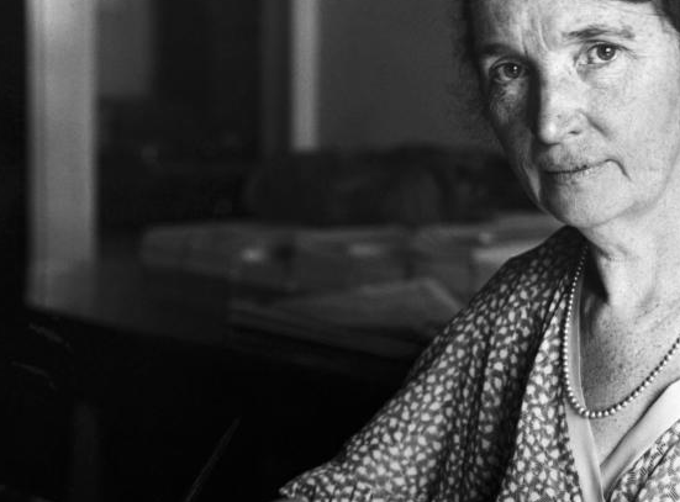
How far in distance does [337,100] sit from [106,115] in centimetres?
66

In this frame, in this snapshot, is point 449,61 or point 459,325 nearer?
point 459,325

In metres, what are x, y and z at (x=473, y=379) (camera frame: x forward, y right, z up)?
(1.58, 0.13, -0.13)

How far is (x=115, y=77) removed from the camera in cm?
339

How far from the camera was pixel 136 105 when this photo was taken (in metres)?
3.37

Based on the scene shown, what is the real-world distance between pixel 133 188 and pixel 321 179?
2.01ft

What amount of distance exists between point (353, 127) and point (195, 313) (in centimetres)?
48

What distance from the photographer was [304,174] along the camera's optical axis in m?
2.99

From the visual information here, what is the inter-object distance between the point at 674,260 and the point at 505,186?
1.10 meters

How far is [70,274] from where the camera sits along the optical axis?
333cm

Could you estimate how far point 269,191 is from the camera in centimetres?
308

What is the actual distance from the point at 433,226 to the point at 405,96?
25 centimetres

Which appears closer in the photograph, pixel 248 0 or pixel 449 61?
pixel 449 61

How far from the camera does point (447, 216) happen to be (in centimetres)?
259

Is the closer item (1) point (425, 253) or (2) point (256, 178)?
(1) point (425, 253)

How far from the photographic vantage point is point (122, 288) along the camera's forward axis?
3036mm

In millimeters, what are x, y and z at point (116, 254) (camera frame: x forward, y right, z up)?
(3391, -470, -8)

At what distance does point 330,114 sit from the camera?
300 cm

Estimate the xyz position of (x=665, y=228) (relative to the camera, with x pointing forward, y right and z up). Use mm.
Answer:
(1382, 281, 19)

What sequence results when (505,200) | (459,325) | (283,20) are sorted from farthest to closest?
1. (283,20)
2. (505,200)
3. (459,325)

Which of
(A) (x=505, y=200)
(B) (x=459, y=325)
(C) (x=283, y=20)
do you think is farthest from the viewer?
(C) (x=283, y=20)

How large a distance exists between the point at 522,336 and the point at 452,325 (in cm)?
9

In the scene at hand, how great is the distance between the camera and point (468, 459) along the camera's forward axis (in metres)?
1.56
